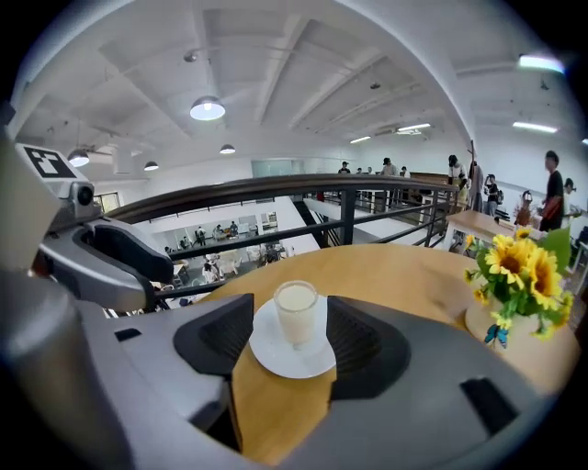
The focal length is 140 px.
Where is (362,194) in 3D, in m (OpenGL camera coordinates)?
(2.224, 1.172, -4.030)

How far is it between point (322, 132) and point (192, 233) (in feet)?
22.286

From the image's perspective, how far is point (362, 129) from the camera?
4579 millimetres

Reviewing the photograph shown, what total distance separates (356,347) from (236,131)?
6212 mm

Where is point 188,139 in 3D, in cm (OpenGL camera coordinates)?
(-394.5, 353.4, -399.9)

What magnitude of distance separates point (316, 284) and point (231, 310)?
254mm

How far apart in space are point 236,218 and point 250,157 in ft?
8.280

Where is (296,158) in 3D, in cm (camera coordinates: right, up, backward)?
(18.1, 302.2, -536.1)

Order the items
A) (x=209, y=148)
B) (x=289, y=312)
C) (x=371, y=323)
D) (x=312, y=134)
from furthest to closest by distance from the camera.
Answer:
(x=312, y=134)
(x=209, y=148)
(x=289, y=312)
(x=371, y=323)

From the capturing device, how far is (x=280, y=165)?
5418 millimetres

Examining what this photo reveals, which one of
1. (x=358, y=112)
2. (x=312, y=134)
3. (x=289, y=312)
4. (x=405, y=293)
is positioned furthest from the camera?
(x=312, y=134)

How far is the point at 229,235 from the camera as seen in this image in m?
5.125

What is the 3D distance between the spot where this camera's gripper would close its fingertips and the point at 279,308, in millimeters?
61

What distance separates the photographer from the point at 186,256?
0.458 m

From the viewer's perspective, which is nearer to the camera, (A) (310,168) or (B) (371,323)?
(B) (371,323)

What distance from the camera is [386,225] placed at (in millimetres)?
2698

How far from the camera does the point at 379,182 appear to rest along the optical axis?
65.0cm

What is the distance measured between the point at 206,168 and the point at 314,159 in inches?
177.16

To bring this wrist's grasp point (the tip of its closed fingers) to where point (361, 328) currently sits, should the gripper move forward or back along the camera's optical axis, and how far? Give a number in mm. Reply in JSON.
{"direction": "back", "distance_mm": 54}

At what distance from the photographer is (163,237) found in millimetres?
4452

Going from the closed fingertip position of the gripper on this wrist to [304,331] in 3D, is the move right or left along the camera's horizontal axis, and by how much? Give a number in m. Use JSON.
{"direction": "right", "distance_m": 0.024}

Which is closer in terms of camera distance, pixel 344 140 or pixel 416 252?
pixel 416 252

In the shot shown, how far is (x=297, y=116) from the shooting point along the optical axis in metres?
4.097

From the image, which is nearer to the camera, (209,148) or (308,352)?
(308,352)

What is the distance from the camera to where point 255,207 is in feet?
18.345

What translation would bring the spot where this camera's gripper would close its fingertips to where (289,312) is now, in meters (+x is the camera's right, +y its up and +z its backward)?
(0.005, -0.040, -0.039)

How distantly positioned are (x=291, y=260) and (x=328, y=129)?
6.379 meters
